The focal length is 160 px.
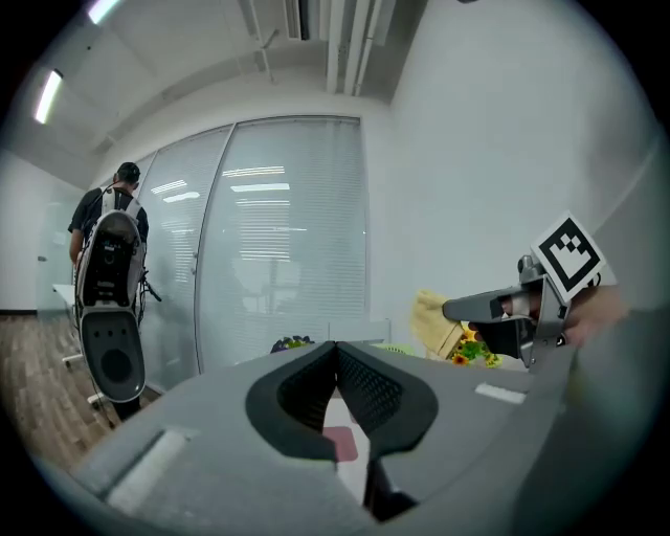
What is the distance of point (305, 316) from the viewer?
839 millimetres

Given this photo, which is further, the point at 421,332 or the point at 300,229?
the point at 300,229

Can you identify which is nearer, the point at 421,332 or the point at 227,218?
the point at 421,332

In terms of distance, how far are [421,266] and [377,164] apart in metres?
0.72

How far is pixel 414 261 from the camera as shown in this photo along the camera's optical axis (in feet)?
2.74

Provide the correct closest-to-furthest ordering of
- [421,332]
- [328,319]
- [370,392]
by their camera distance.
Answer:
1. [370,392]
2. [421,332]
3. [328,319]

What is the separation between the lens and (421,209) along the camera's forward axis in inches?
30.27

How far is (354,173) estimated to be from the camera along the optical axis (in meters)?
0.95

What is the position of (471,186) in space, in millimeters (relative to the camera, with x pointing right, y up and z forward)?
(500, 290, 434)

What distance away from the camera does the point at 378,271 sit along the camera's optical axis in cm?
84.6

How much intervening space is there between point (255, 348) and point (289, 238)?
675 mm

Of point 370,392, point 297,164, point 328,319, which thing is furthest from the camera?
point 297,164

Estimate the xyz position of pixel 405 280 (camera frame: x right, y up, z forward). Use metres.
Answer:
(0.396, -0.078, 0.837)

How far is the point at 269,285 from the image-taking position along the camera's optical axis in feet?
2.79

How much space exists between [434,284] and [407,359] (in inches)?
27.80

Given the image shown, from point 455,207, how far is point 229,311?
4.128 feet

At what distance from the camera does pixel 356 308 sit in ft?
2.80

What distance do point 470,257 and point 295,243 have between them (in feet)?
2.72

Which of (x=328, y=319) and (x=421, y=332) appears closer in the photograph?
(x=421, y=332)

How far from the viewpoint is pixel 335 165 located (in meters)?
0.96

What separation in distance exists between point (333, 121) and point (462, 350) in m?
1.58

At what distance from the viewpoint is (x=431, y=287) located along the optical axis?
0.67 metres

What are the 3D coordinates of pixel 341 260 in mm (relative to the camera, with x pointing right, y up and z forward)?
(40, 34, 882)
